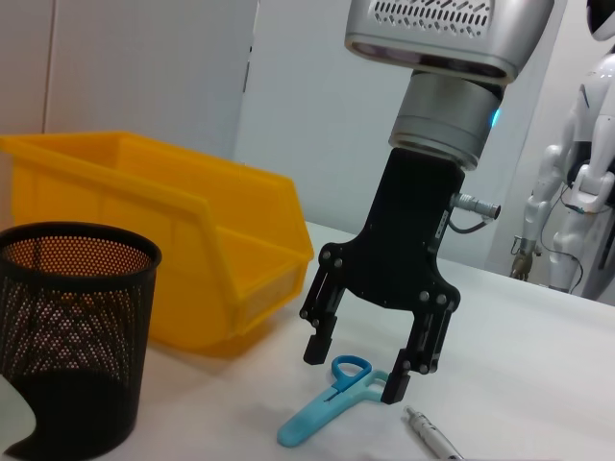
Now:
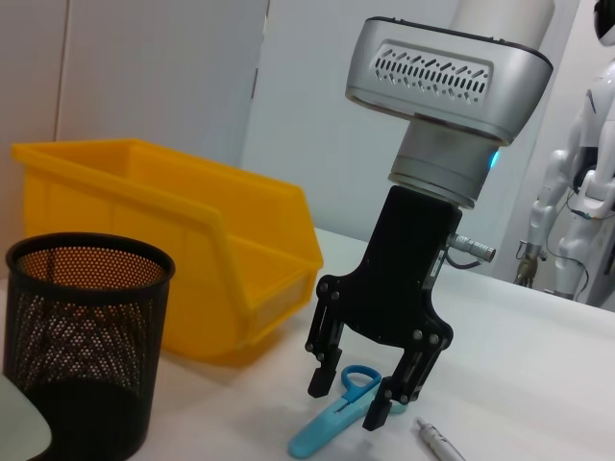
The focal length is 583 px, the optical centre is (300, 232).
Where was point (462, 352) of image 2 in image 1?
[453, 343]
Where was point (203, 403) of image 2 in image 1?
[192, 393]
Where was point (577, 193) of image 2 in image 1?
[570, 188]
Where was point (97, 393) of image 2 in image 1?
[83, 381]
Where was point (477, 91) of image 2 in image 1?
moved
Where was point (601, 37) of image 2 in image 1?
[593, 32]
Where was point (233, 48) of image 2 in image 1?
[225, 41]
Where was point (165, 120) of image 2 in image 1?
[156, 113]
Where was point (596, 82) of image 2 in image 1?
[589, 76]
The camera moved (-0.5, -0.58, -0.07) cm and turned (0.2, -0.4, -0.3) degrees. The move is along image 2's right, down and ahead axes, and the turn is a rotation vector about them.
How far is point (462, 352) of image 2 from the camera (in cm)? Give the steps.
Match in image 1: (453, 343)
Lens distortion: small
Corrected for the turn = (453, 343) rotated by (-0.2, 0.4, 0.3) degrees = (457, 346)
Disparity in y = 346 - 352 = -6 px, too small to triangulate
Depth by eye ≈ 54.2 cm
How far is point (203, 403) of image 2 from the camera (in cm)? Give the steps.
Match in image 1: (192, 393)
Lens distortion: small
Corrected for the turn = (192, 393) rotated by (-0.2, 0.4, 0.3) degrees = (195, 394)
Disparity in y = 394 - 403 = -9 px, too small to triangulate
Depth by eye ≈ 38.5 cm
